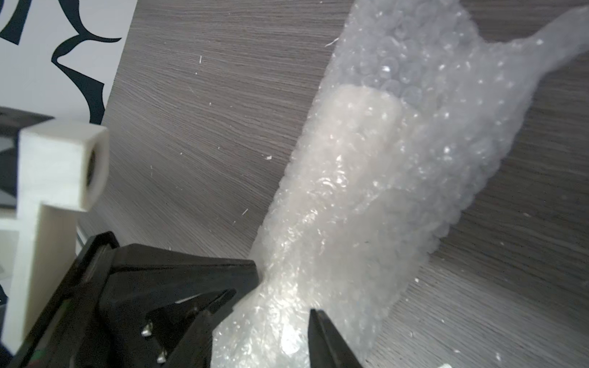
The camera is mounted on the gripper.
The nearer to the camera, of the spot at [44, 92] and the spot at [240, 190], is the spot at [240, 190].
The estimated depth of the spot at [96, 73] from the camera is 18.3in.
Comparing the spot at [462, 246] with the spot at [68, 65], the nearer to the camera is the spot at [462, 246].
